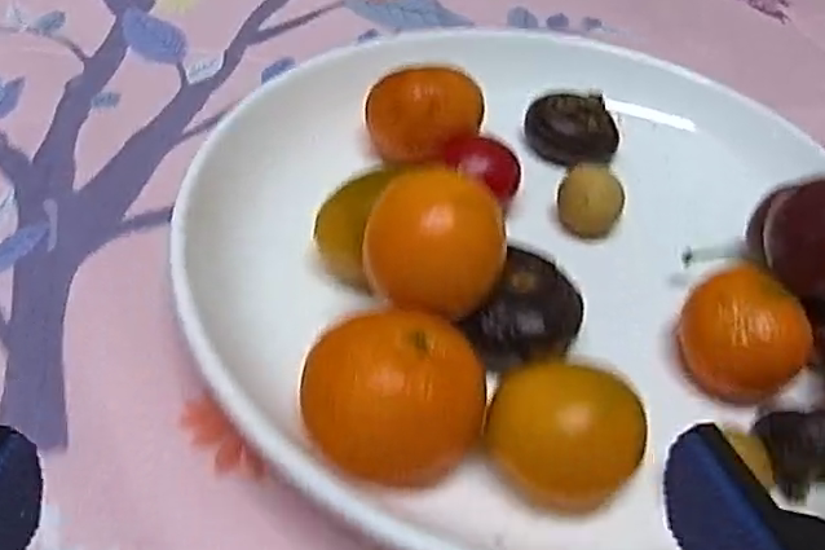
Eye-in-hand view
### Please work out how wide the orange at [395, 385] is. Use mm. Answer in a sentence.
Side to side, the width of the orange at [395, 385] is about 44 millimeters.

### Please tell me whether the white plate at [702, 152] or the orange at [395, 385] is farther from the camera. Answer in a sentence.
Of the white plate at [702, 152] and the orange at [395, 385], the one sitting further away is the white plate.

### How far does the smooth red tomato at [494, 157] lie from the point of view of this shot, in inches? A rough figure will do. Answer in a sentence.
The distance from the camera to the smooth red tomato at [494, 157] is 11 inches.

